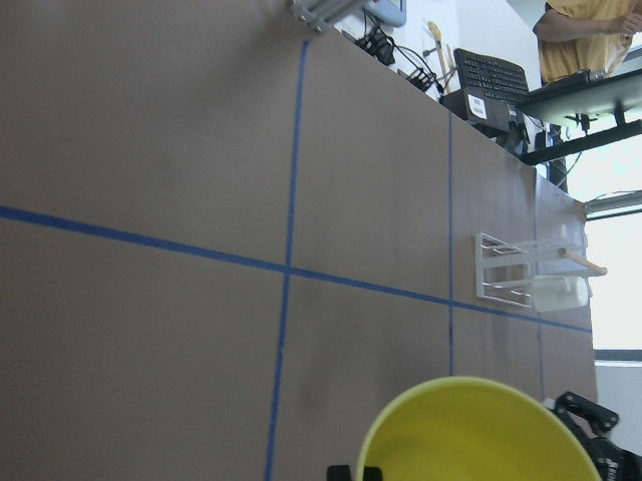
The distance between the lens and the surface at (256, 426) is 20.9 in.
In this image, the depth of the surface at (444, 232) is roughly 34.6 in.
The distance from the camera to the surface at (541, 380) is 42.9 in.
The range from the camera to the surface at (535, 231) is 46.6 in.
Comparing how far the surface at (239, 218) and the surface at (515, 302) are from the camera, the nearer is the surface at (239, 218).
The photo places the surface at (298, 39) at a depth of 26.5 in.
